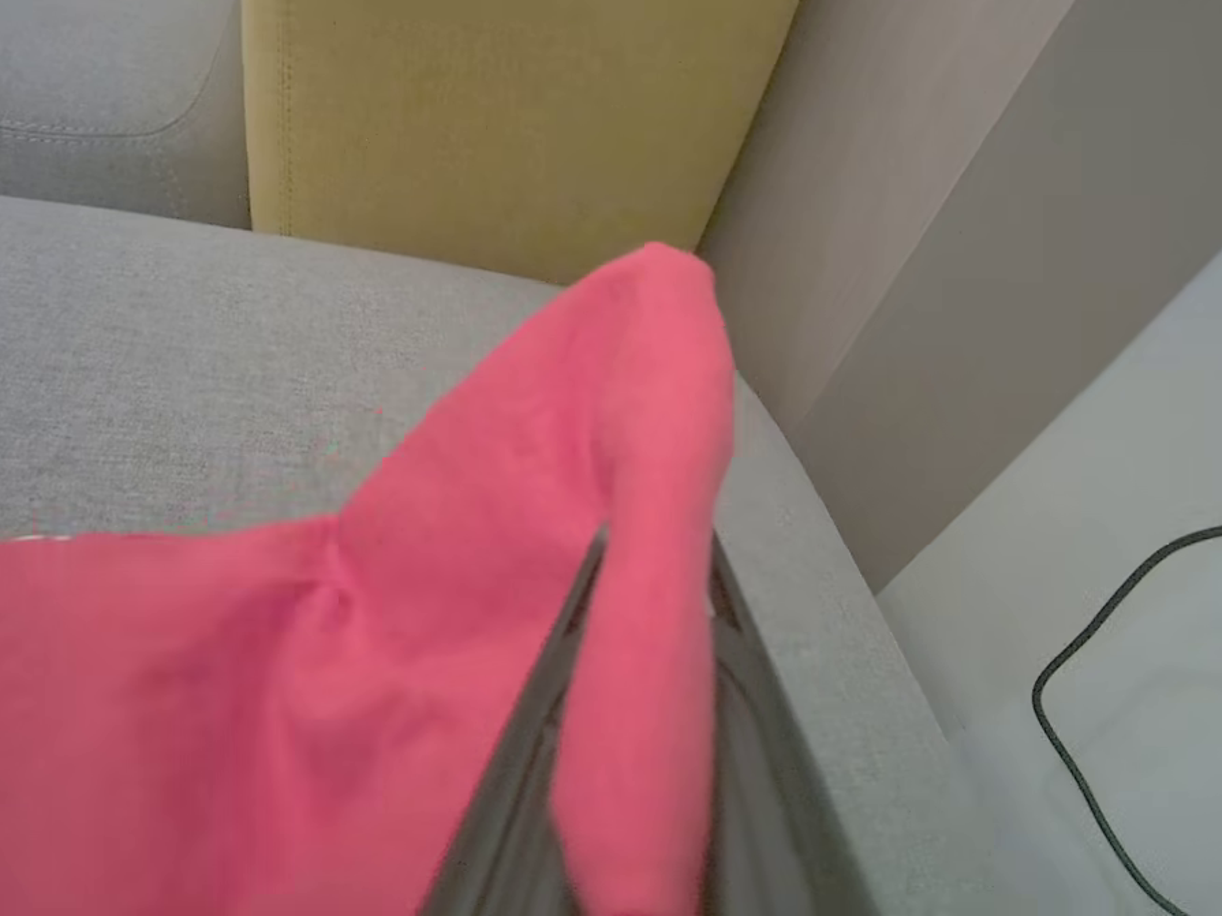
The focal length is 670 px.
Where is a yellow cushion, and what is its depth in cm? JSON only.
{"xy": [508, 78], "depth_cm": 37.0}
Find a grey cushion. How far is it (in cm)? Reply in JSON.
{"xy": [4, 60], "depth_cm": 39.8}
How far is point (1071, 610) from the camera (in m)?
0.513
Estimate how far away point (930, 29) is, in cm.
34.8
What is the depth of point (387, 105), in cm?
36.7
